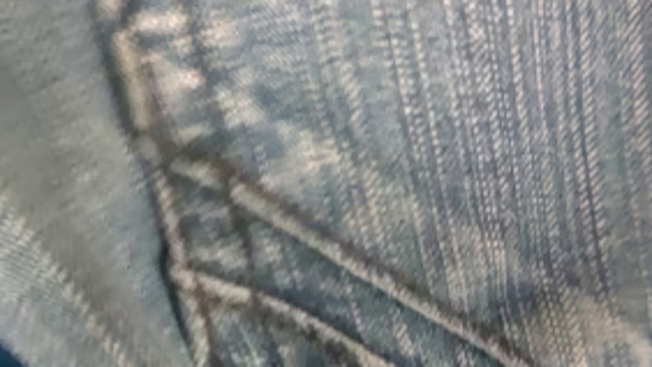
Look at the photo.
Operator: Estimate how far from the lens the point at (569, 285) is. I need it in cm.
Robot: approximately 9.5 cm
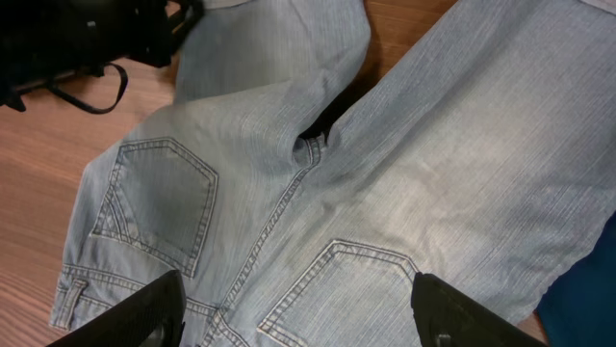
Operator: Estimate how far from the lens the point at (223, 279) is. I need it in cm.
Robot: approximately 31.2 cm
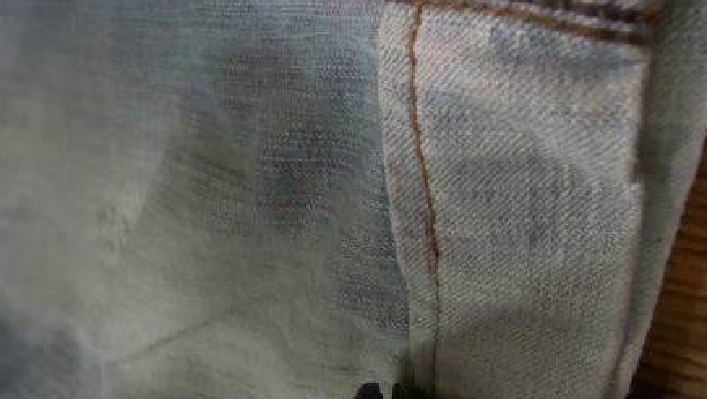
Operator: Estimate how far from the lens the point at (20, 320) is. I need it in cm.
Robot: approximately 19.3 cm
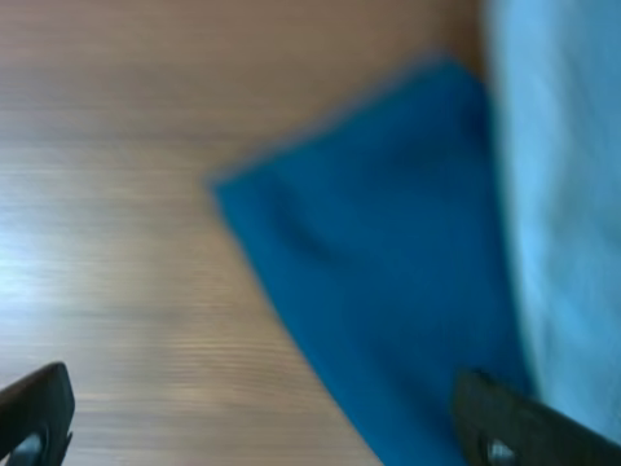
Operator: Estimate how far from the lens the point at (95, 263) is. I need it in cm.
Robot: approximately 22.4 cm
